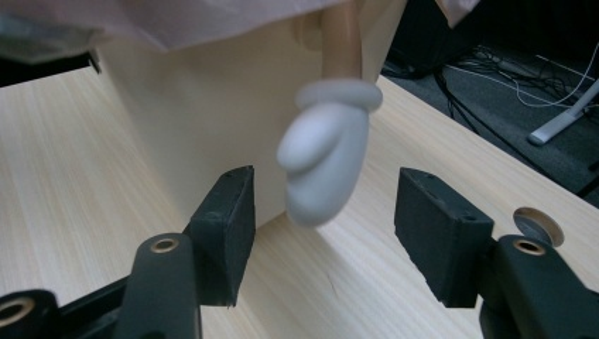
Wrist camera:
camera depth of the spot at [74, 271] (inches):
10.0
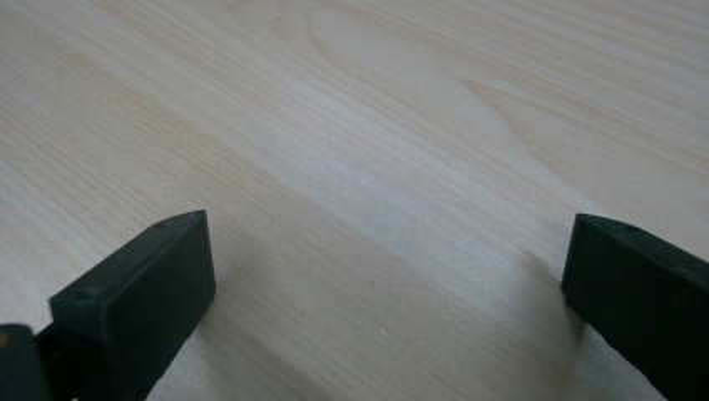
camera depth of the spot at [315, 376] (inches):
3.5
